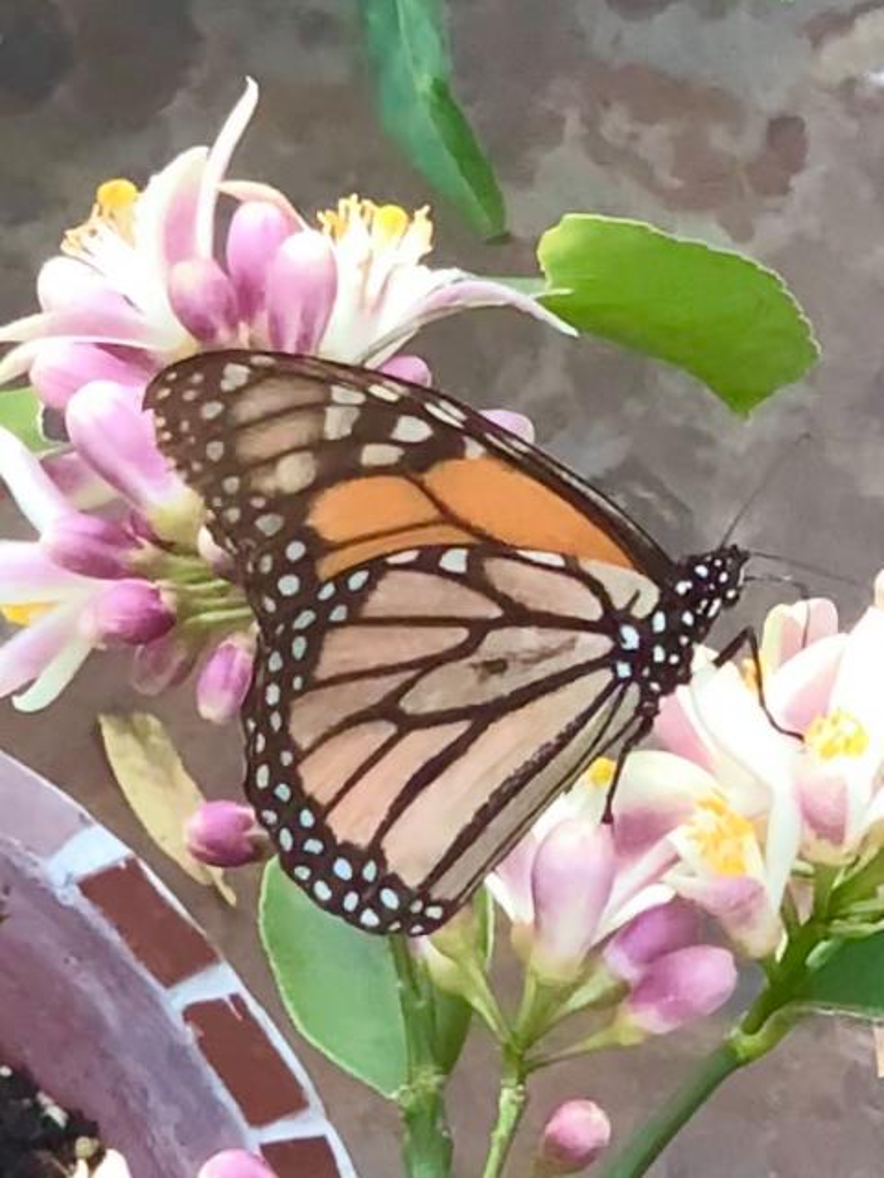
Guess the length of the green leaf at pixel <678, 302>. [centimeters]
Looks like 2.9cm.
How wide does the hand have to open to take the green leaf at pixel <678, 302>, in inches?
It measures about 0.4in.
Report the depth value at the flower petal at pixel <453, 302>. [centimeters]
27.4cm.
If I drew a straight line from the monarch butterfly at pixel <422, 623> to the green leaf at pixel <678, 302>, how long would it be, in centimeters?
That's roughly 4.3cm.
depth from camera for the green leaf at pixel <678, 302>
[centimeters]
28.4cm or so.
